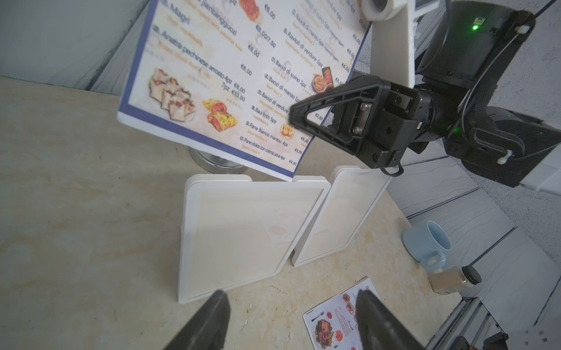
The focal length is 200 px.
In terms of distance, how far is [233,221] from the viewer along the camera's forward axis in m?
0.216

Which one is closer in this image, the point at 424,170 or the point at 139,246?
the point at 139,246

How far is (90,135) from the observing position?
36.4 cm

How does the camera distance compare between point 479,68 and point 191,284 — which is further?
point 191,284

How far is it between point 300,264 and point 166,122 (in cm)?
34.8

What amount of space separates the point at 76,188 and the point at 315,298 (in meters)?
0.439

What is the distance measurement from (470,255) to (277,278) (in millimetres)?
653

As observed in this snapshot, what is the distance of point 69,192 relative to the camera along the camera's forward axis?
0.299m

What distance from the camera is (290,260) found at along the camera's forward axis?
0.401 meters

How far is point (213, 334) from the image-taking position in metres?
0.075

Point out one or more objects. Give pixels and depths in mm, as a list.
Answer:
- black-lidded jar (455, 280): 503 mm
- pale blue mug (428, 245): 546 mm

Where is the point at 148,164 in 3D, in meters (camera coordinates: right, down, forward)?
(-0.271, -0.037, 0.382)

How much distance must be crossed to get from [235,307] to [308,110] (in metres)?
0.298

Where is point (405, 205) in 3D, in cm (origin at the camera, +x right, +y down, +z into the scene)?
(46.3, 7.4, 76.5)

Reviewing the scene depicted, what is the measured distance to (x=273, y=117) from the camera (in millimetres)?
160

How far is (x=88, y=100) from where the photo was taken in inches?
15.77

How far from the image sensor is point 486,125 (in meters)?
0.192

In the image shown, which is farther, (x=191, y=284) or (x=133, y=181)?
(x=133, y=181)
